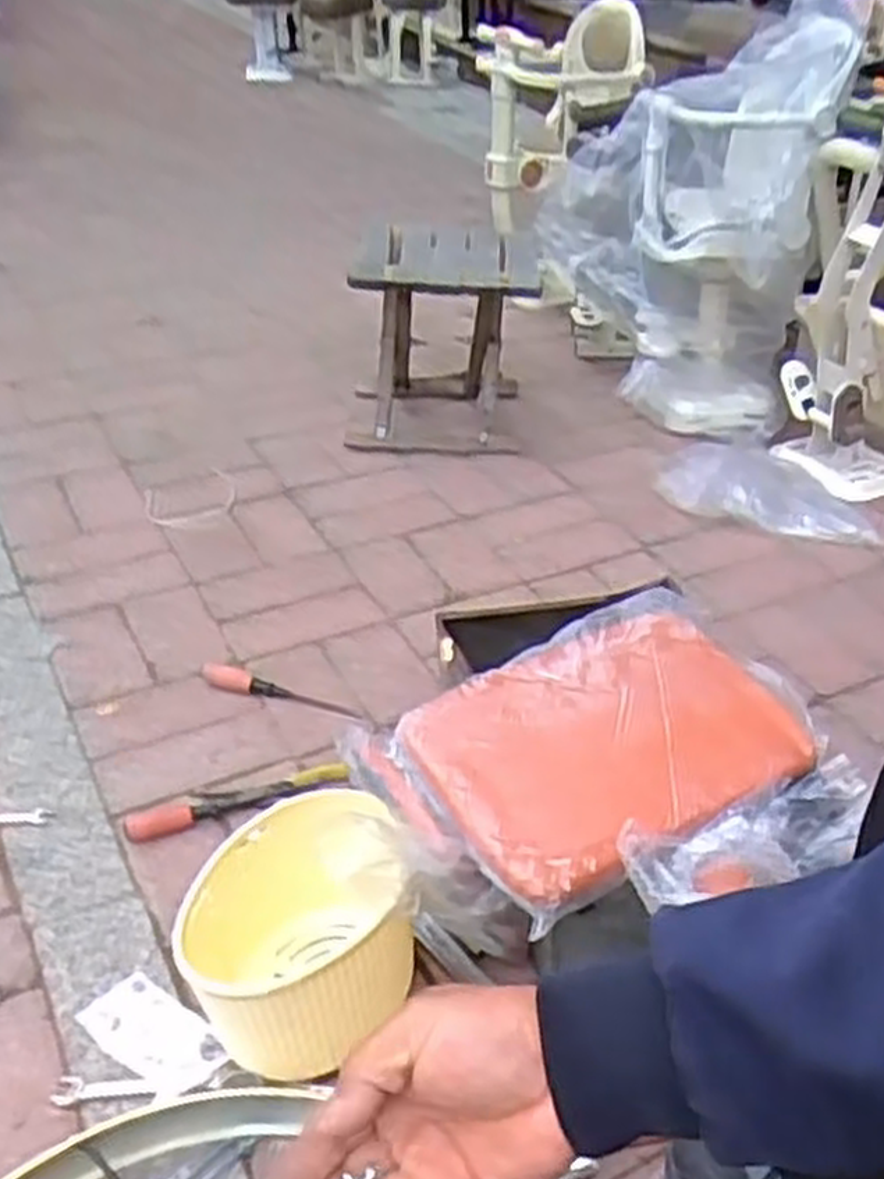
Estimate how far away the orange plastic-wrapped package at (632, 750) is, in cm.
97.7
